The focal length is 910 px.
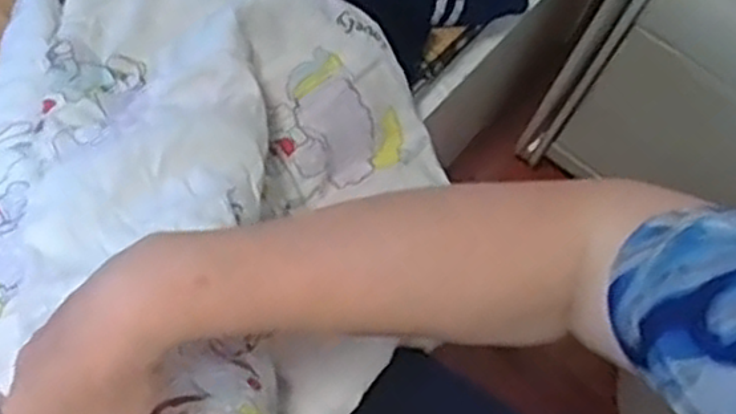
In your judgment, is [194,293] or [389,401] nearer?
[194,293]

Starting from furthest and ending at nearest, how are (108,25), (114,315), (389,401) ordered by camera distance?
(108,25)
(389,401)
(114,315)

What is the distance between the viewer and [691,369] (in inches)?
13.44

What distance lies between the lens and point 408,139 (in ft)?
2.763

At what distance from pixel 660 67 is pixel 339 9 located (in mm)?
419

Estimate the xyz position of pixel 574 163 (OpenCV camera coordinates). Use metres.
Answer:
(0.279, -0.061, 1.285)

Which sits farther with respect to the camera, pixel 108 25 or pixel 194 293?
pixel 108 25

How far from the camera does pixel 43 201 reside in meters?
0.622

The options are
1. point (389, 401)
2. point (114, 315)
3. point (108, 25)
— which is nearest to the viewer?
point (114, 315)

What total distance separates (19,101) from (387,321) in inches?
17.22

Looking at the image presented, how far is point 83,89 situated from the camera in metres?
0.714

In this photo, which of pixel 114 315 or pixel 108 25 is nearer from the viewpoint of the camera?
pixel 114 315

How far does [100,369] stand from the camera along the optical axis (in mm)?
393

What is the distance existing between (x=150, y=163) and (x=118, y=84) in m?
0.136

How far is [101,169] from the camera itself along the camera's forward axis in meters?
0.619

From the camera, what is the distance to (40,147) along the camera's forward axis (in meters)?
0.668

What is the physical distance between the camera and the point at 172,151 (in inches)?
25.48

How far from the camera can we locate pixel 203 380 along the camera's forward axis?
1.717ft

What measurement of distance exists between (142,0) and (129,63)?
6.9 centimetres

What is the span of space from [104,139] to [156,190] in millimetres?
62

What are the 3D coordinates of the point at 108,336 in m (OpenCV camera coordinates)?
(-0.112, 0.056, 0.386)

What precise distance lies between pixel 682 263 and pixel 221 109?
41.9cm

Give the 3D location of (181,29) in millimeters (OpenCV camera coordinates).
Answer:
(-165, -156, 778)
